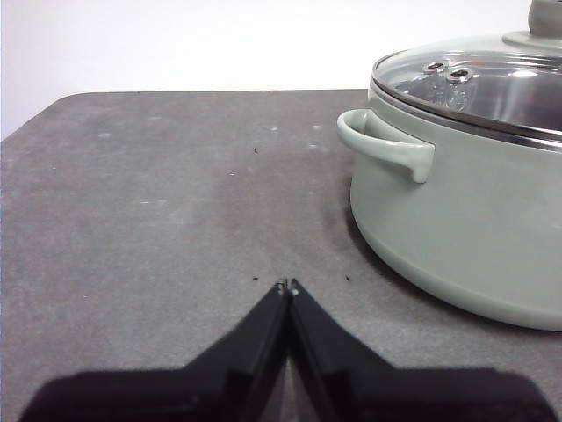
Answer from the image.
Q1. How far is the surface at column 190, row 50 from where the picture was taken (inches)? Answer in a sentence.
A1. The surface at column 190, row 50 has a depth from the camera of 28.2 inches.

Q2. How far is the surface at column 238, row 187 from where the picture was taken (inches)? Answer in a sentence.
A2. The surface at column 238, row 187 has a depth from the camera of 17.0 inches.

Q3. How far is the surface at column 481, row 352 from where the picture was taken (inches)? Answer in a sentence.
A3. The surface at column 481, row 352 has a depth from the camera of 9.9 inches.

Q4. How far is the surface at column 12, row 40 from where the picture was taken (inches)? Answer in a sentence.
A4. The surface at column 12, row 40 has a depth from the camera of 26.5 inches.

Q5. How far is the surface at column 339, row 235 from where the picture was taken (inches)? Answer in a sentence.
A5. The surface at column 339, row 235 has a depth from the camera of 14.0 inches.

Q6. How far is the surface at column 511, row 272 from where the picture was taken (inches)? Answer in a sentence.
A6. The surface at column 511, row 272 has a depth from the camera of 8.9 inches.

